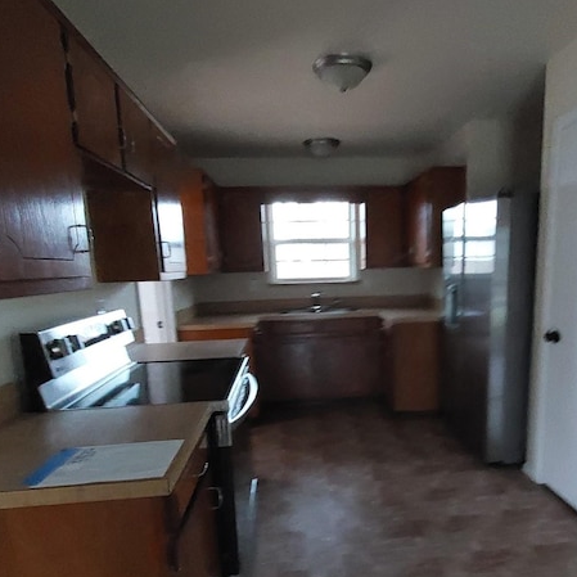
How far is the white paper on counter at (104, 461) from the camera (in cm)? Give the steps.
Edges: (31, 474), (173, 461)
Actual size ≈ 35.4 cm
Size in pixels = √((173 - 31)² + (474 - 461)²) = 143 px
Focal length ≈ 440 px
Depth = focal length × actual size / size in pixels = 440 × 35.4 / 143 = 108.9 cm
